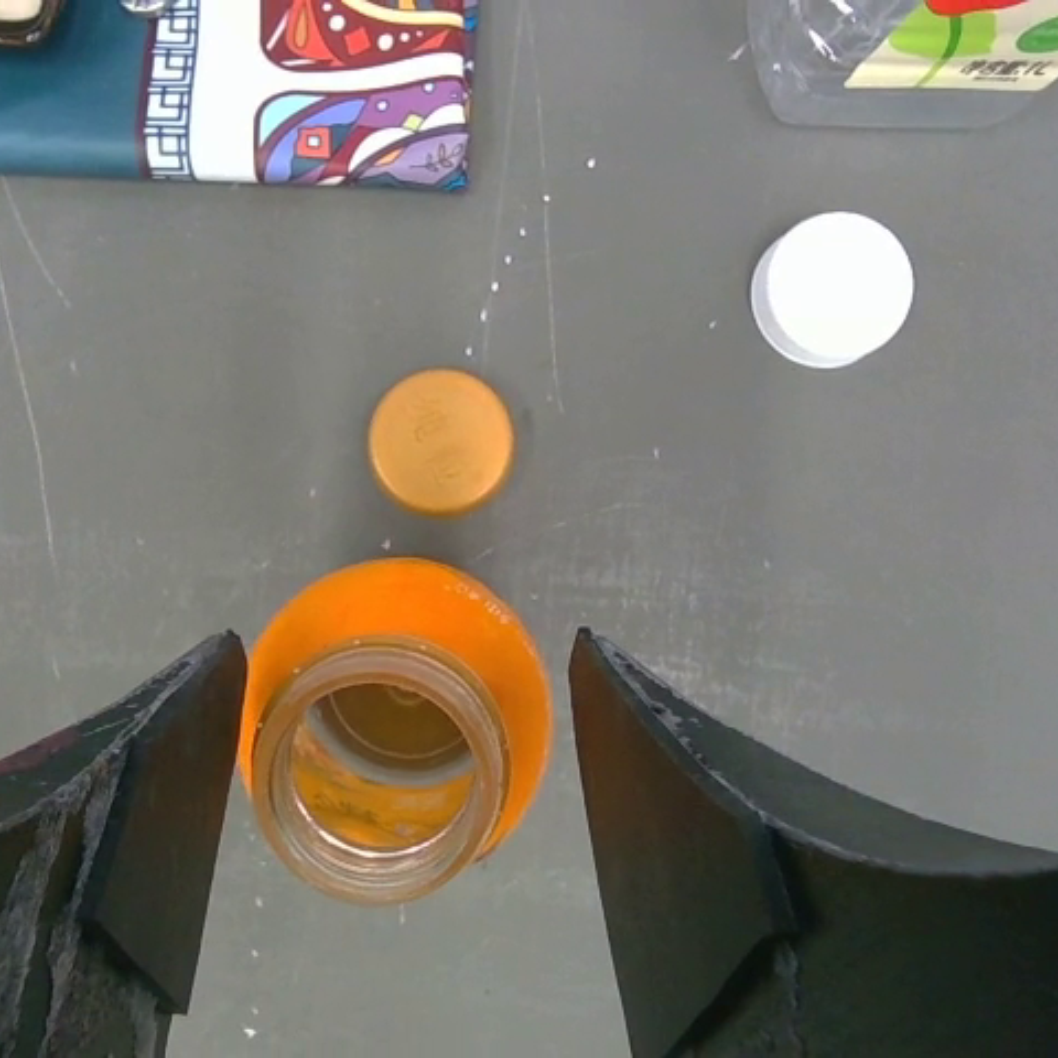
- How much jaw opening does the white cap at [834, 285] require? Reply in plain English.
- To fit around the white cap at [834, 285], the fingers should spread 4.3 centimetres.
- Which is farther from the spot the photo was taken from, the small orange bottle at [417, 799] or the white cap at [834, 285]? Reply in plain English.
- Measured from the camera, the farther of the small orange bottle at [417, 799] and the white cap at [834, 285] is the white cap.
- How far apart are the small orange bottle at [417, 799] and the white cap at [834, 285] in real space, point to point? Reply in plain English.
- A string stretched from the small orange bottle at [417, 799] to the white cap at [834, 285] would measure 17.8 centimetres.
